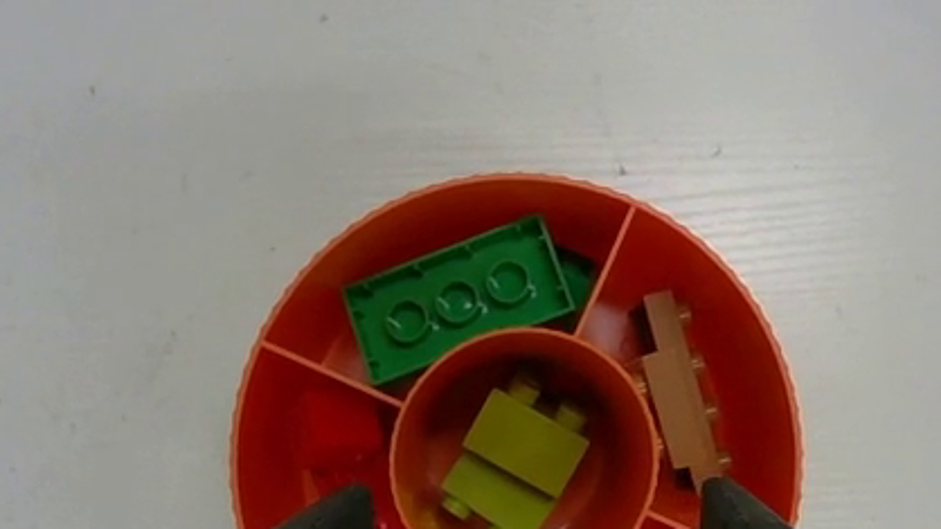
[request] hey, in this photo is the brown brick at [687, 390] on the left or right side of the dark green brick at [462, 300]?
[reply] Right
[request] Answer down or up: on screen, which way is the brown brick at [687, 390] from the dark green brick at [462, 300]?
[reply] Down
